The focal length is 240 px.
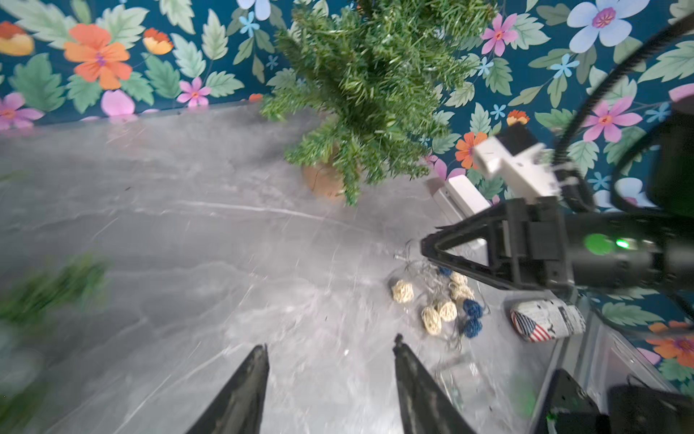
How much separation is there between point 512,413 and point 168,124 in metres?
0.69

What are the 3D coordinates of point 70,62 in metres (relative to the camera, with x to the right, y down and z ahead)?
(-0.376, -0.209, 0.344)

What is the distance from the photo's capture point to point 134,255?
0.984 feet

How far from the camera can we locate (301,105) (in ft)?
1.10

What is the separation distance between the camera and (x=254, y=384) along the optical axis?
0.252 ft

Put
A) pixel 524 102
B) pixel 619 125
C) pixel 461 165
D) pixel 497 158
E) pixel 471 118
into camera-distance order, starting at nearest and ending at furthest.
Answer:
pixel 497 158 < pixel 619 125 < pixel 524 102 < pixel 471 118 < pixel 461 165

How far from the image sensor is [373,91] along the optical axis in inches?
10.77

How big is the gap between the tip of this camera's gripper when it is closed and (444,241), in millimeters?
172

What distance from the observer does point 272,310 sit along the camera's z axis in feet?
1.04

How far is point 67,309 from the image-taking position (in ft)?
0.83

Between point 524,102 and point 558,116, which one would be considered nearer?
point 558,116

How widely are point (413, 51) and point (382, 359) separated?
35.0 cm

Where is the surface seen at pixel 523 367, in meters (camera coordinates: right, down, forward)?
(0.310, 0.229, 0.397)

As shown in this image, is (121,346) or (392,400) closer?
(121,346)

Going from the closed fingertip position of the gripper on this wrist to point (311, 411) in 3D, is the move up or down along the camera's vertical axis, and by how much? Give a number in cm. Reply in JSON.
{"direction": "down", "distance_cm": 15.4}

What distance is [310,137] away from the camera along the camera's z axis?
12.98 inches

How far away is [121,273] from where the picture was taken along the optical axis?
0.28 metres

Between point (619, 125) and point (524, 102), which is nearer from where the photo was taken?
point (619, 125)

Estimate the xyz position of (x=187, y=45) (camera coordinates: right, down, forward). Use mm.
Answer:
(-253, -278, 415)

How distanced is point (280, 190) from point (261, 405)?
0.36 meters

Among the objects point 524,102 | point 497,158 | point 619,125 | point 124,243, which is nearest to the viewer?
point 497,158

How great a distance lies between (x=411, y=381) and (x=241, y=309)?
280 mm

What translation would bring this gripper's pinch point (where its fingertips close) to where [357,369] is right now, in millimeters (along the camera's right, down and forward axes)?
(28, 133, 219)

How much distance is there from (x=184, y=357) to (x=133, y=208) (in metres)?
0.20

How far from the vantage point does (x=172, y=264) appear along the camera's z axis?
12.16 inches

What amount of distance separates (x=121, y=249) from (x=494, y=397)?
1.777ft

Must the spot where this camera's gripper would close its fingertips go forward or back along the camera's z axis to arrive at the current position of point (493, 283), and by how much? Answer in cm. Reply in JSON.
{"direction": "forward", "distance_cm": 10.3}
